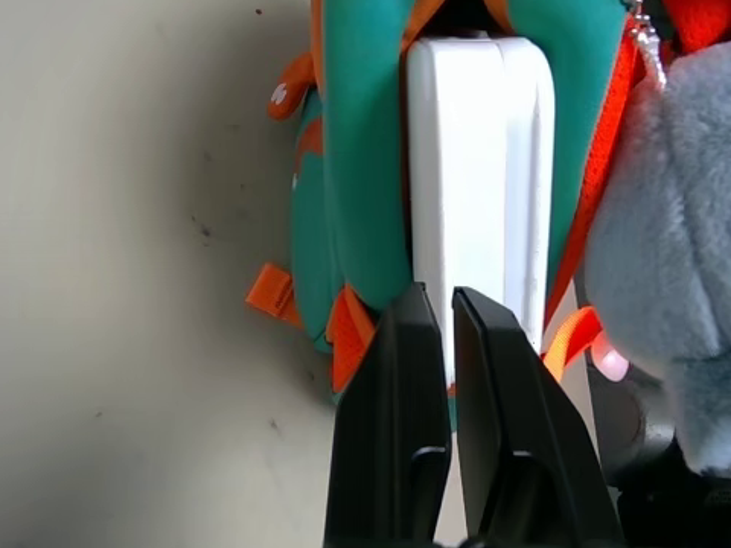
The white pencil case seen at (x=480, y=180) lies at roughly 0.141 m from the camera.
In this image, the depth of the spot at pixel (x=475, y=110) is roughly 0.134 m.
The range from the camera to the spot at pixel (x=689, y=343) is 0.136 m.
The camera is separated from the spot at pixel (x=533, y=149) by 0.139 m.
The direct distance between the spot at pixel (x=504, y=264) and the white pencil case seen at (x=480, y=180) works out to 0.024 m.
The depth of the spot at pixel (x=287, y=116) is 0.346 m.
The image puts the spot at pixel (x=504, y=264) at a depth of 0.151 m.
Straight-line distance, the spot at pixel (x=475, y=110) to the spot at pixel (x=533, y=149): 0.017 m.
